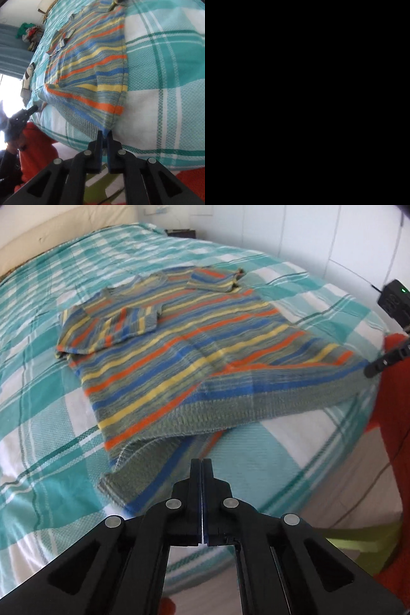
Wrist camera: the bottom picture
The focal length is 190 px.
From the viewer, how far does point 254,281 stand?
38.6 centimetres

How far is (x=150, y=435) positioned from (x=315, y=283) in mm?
592

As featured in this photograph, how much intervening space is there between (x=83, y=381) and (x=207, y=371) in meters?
0.163

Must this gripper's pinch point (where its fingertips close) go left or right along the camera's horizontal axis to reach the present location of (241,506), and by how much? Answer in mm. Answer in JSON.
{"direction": "right", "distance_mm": 20}

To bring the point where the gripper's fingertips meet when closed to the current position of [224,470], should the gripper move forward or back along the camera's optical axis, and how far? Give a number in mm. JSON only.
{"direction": "forward", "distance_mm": 32}

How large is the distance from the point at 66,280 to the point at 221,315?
0.863 m

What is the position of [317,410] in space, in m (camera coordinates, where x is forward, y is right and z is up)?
(0.194, 0.127, 0.000)

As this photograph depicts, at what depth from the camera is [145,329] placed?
10.41 inches

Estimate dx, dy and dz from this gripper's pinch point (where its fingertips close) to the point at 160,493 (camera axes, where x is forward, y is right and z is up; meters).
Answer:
(0.012, -0.031, -0.029)

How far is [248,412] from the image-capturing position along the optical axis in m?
0.183

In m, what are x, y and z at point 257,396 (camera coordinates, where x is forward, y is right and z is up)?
(0.185, 0.051, 0.013)

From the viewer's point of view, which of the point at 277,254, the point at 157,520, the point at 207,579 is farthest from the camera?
the point at 277,254

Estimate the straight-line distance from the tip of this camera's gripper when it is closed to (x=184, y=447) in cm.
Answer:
3.7

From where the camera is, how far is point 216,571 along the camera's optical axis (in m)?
0.125

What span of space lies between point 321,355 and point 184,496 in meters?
0.261

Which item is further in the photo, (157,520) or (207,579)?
(207,579)

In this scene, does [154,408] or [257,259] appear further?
[257,259]

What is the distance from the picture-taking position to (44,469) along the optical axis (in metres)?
0.159

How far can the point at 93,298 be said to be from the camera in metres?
0.348

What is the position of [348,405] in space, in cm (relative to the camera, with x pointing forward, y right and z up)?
(20.1, 18.6, 0.6)

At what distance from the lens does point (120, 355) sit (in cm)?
24.6

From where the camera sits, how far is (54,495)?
0.144 m

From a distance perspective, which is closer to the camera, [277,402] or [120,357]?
[277,402]

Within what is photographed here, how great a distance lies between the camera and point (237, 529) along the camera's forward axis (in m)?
0.066

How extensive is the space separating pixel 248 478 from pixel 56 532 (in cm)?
19.1

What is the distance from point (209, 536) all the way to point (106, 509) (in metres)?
0.122

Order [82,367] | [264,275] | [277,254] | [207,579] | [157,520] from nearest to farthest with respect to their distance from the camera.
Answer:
[157,520] < [207,579] < [82,367] < [264,275] < [277,254]
